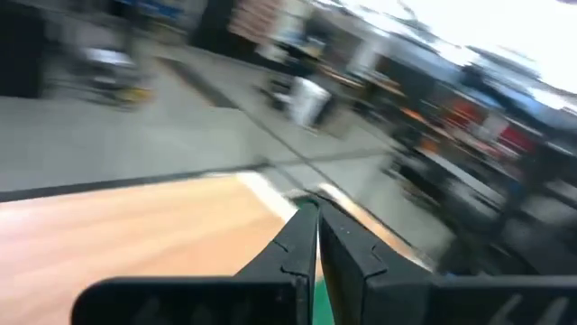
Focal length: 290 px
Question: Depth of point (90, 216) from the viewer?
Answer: It's roughly 0.26 metres from the lens.

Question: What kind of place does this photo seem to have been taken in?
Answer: A cluttered indoor room

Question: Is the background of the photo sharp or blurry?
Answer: Very blurry

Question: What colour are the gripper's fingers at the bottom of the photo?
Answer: The gripper's fingers are black.

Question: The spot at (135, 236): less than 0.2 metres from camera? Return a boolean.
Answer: False

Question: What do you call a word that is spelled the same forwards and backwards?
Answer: It is called a palindrome.

